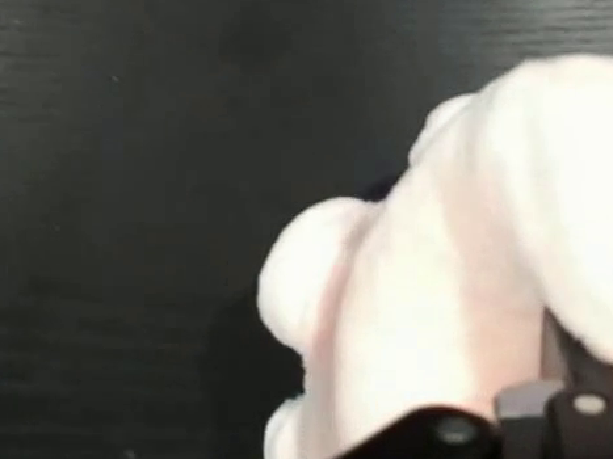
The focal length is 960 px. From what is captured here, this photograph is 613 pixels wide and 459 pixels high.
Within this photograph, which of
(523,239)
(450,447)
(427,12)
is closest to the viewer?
(450,447)

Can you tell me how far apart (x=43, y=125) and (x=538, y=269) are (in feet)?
0.70

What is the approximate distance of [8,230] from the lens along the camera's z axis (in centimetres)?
32.9

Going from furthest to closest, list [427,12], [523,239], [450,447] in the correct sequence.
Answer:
[427,12], [523,239], [450,447]

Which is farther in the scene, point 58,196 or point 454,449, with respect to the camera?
point 58,196

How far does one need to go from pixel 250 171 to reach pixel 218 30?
46 mm

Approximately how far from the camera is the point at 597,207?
0.508 feet

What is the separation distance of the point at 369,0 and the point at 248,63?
45 millimetres

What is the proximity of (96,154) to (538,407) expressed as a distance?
0.22 metres

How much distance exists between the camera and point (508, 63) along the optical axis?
32.0 cm

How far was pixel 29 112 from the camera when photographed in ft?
1.07

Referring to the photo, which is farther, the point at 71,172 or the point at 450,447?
the point at 71,172

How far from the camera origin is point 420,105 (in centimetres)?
32.1

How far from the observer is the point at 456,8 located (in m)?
0.32

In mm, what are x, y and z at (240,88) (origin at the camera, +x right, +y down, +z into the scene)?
(-20, -46, 324)

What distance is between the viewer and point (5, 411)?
33.1cm

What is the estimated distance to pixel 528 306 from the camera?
0.531 ft

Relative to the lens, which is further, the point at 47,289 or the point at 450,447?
the point at 47,289

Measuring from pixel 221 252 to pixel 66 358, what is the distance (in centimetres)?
6.1

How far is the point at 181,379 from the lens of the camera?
12.91 inches

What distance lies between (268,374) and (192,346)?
1.05 inches

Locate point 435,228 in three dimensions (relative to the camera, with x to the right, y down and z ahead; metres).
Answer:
(0.024, 0.000, 0.176)

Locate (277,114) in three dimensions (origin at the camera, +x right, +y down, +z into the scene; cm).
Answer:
(-0.9, -3.8, 32.3)
